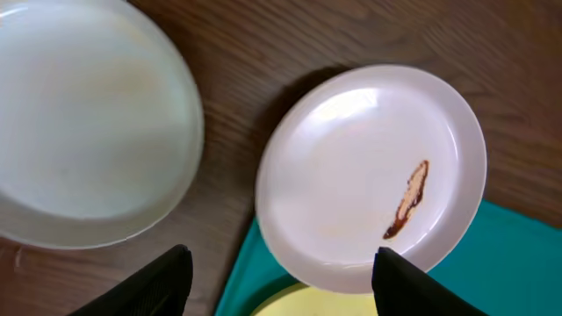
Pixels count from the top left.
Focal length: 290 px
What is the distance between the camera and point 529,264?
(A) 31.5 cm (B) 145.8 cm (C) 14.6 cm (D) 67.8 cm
(A)
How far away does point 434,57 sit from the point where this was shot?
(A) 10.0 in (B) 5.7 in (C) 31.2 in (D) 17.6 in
(A)
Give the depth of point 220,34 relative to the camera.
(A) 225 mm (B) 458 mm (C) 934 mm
(A)
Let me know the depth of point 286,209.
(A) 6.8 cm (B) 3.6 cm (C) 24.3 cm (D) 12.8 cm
(C)
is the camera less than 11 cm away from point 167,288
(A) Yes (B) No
(A)
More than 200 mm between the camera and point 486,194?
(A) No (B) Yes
(B)
